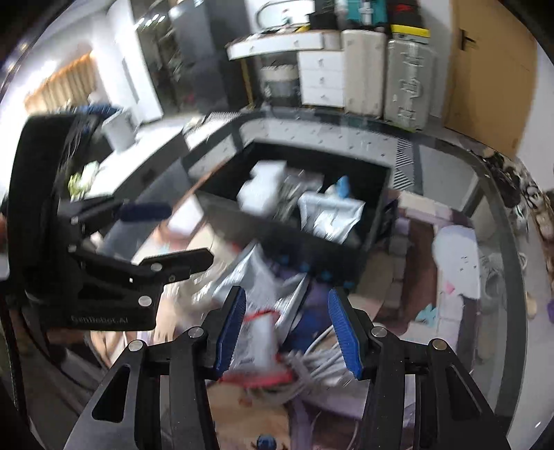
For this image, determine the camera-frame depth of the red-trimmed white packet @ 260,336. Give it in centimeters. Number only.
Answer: 14.6
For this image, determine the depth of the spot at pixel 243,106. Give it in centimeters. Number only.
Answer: 183.8
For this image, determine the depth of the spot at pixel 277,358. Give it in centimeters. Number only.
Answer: 13.3
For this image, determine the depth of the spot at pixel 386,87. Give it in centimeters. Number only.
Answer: 108.0
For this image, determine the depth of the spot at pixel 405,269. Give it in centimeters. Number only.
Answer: 20.4
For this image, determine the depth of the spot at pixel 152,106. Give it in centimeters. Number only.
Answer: 211.6
